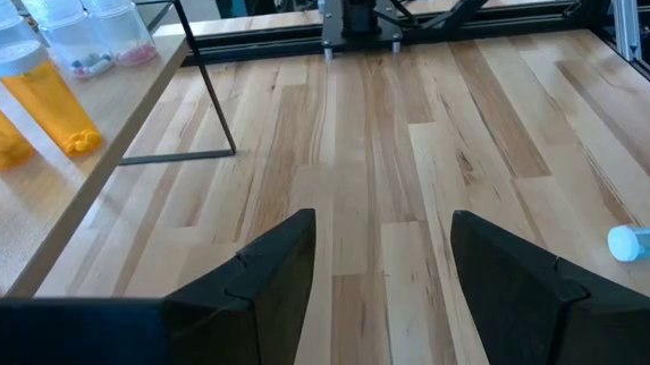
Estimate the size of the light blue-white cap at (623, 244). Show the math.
Actual span ≈ 2.6 cm
Edge pixels: (617, 227), (629, 260)
Span in the image = √((629 - 617)² + (260 - 227)²) = 35 px
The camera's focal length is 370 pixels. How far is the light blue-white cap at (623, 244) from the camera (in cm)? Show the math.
Distance from the camera = focal length · actual span / span in the image = 370 · 2.6 / 35 = 27.5 cm
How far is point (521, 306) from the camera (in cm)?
7.2
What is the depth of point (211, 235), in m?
0.344
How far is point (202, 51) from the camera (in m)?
0.599
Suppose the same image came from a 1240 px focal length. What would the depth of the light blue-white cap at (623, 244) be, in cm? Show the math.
Distance from the camera = focal length · actual span / span in the image = 1240 · 2.6 / 35 = 92.1 cm
